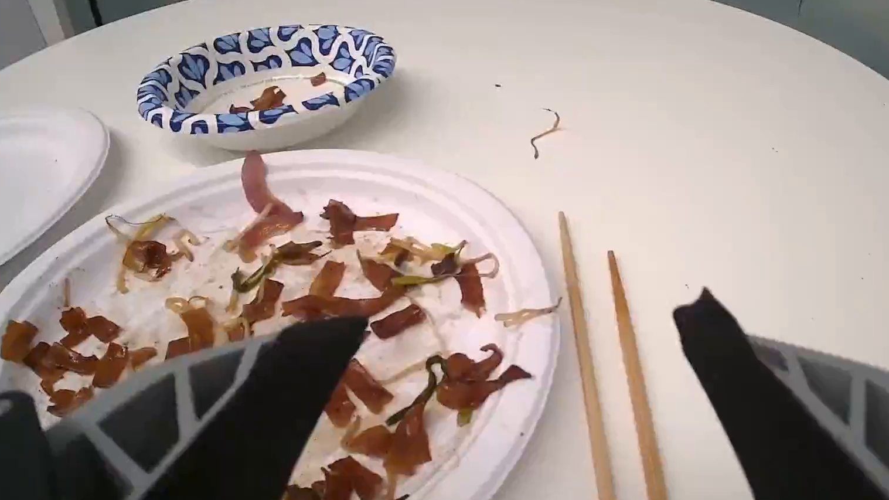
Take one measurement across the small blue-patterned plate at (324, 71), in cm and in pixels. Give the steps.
Physical size ~ 16.8 cm
Opposite edges: (139, 112), (394, 64)
Apparent size = sqrt((394 - 139)**2 + (112 - 64)**2) = 259 px
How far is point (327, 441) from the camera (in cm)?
19.9
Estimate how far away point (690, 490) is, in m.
0.185
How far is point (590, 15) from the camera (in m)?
0.625
